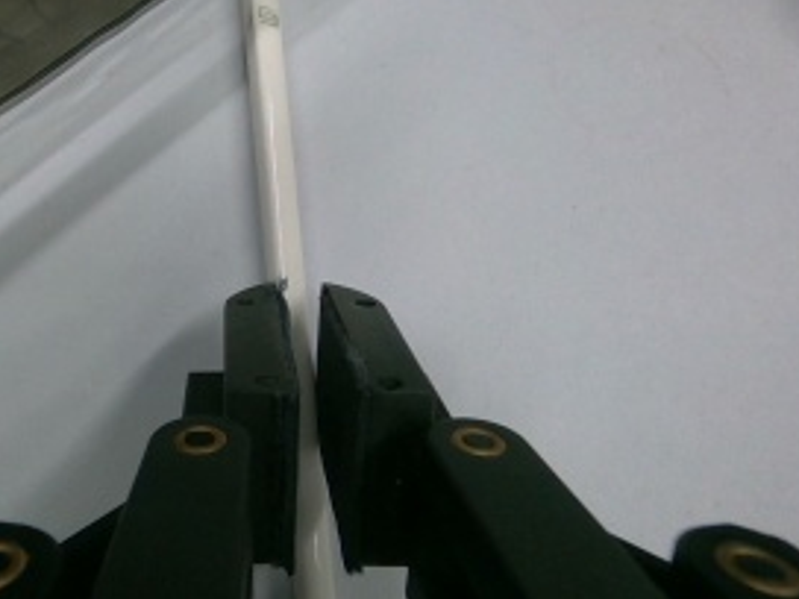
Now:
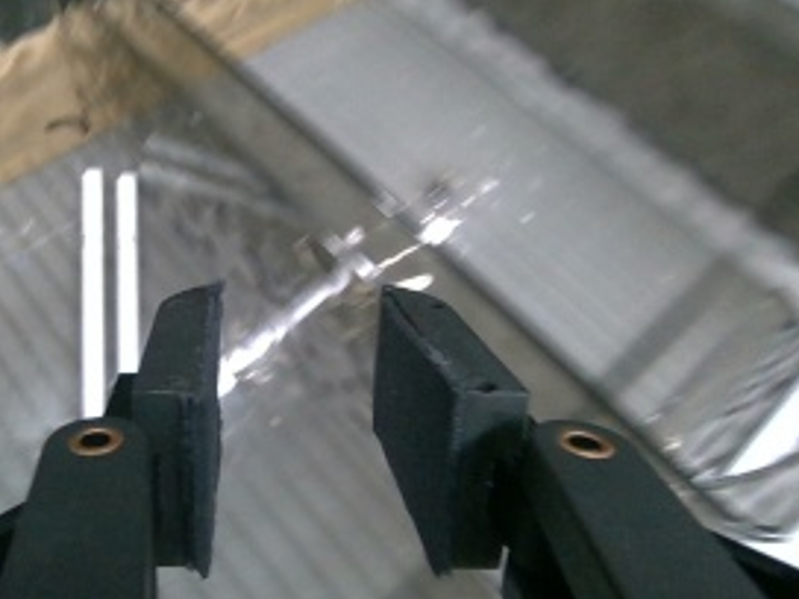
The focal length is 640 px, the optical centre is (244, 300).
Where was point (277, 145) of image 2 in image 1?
out of view
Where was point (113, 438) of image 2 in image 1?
on the gripper
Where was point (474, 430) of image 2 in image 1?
on the gripper
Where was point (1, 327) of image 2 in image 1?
out of view
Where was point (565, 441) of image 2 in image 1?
on the gripper
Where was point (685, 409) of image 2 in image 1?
out of view
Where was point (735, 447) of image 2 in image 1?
out of view
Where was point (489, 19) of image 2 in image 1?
out of view
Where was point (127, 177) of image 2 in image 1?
out of view
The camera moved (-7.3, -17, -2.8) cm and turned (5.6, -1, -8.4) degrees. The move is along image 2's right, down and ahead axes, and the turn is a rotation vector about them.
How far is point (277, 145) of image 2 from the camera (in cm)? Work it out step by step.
In image 1: out of view, so can't triangulate
Estimated depth ~ 17.9 cm
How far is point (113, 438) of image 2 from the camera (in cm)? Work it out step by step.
In image 1: it moves with the camera, so can't triangulate
Estimated depth ~ 7.1 cm
